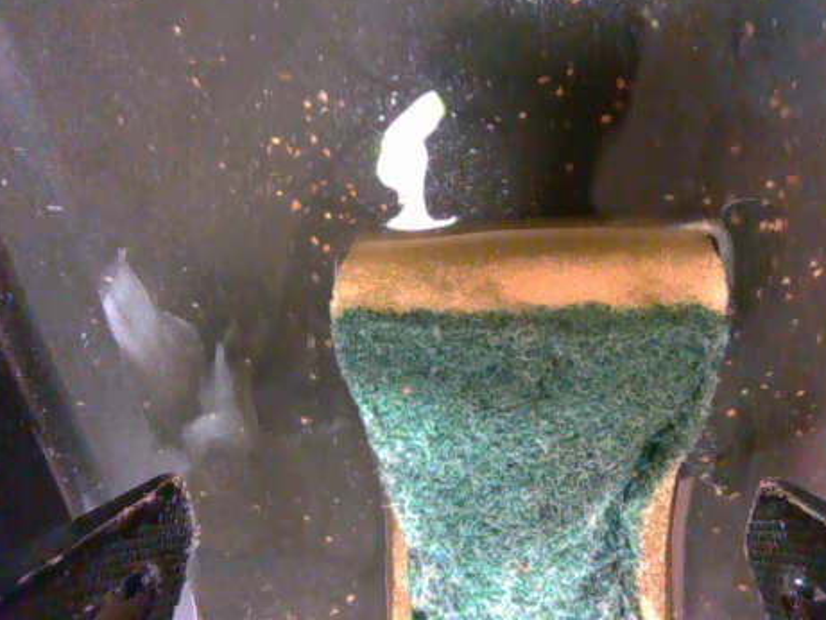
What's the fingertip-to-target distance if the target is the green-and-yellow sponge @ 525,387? Around 2.8 centimetres.
